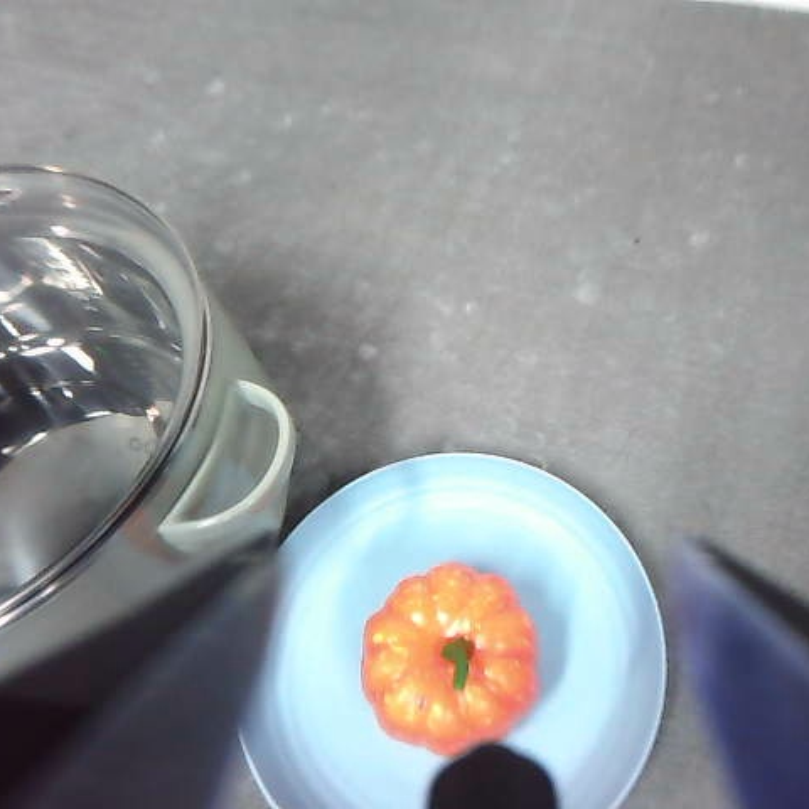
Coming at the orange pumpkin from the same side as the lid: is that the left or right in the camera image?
left
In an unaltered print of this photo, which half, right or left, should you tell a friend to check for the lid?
left
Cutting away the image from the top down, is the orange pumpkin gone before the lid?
no
